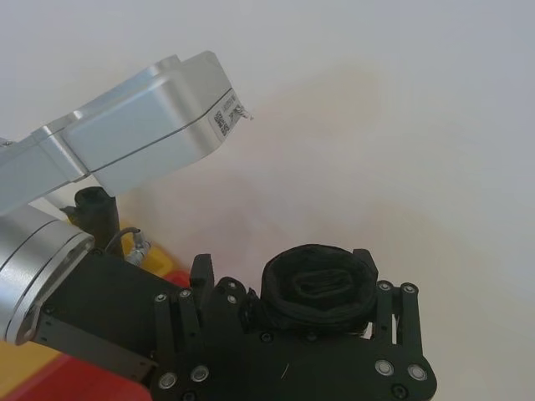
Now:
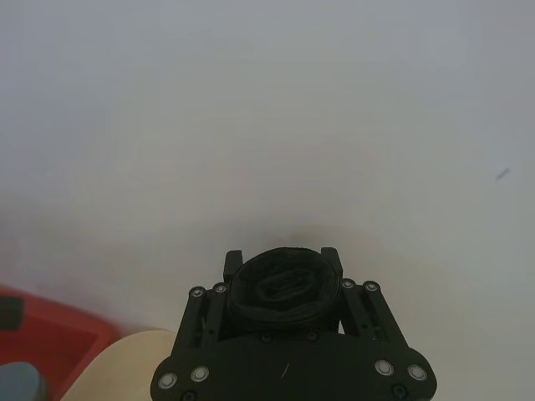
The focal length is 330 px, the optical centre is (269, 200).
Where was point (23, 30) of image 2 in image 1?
[374, 133]
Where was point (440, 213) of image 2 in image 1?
out of view
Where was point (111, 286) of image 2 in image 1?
hidden
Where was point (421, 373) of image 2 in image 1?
on the gripper
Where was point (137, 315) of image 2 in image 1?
hidden
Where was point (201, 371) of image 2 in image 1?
on the gripper
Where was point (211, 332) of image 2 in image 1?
on the gripper
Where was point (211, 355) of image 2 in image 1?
on the gripper
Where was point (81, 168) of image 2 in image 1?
[351, 229]
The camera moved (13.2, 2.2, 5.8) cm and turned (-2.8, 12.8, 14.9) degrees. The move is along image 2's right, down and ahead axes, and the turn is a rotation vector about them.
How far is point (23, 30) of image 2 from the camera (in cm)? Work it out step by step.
In image 1: (374, 133)
Lens distortion: small
Without the rotation = (374, 133) rotated by (2.8, -12.8, -14.9) degrees = (277, 104)
Parallax in x = 277 - 23 = 254 px
Pixels from centre = 277 - 269 = 8 px
Depth = (focal length · move right - pixels from centre · move ahead) / parallax = (330 · 13.2 - 8 · 5.8) / 254 = (4356 - 46.4) / 254 = 4309.6 / 254 = 17.0 cm
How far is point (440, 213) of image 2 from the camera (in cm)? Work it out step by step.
In image 1: out of view, so can't triangulate
Depth ≈ 16.6 cm
